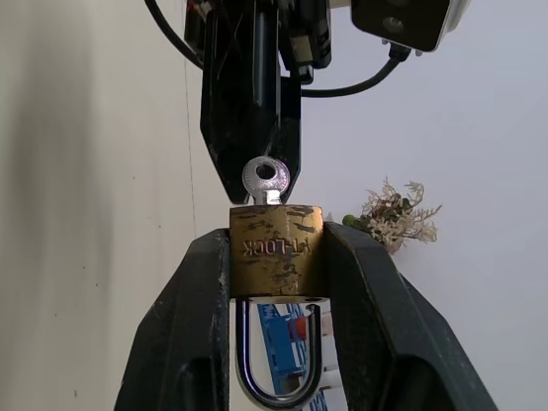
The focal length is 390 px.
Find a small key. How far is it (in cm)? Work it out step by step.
Location: (265, 173)
Endpoints: (242, 180), (289, 180)
Size in pixels = 289 - 242 = 47 px
True size ~ 1.3 cm
Distance from the camera = focal length * true size / size in pixels = 390 * 1.3 / 47 = 10.8 cm
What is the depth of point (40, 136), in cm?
21.2
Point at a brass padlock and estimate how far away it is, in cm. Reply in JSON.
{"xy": [276, 238], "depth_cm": 9.4}
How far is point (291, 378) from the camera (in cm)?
55.8
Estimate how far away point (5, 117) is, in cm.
18.9
